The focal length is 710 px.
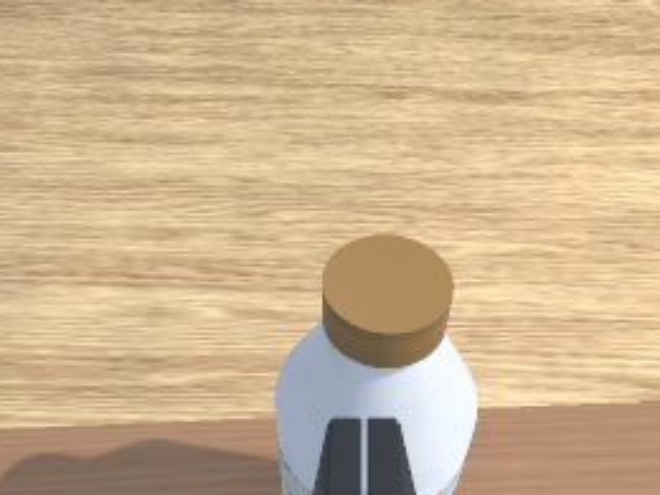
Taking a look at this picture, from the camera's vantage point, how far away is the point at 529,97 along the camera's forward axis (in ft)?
1.59

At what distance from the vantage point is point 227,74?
0.50m

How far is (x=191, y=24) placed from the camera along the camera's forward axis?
549 mm

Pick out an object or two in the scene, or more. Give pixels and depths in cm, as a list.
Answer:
- bottle (379, 376): 16.3 cm

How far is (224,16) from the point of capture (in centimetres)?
55.8

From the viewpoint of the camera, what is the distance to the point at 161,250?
38.2 cm

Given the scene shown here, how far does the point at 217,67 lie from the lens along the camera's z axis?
50.8 centimetres

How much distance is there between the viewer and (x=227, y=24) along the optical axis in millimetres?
550
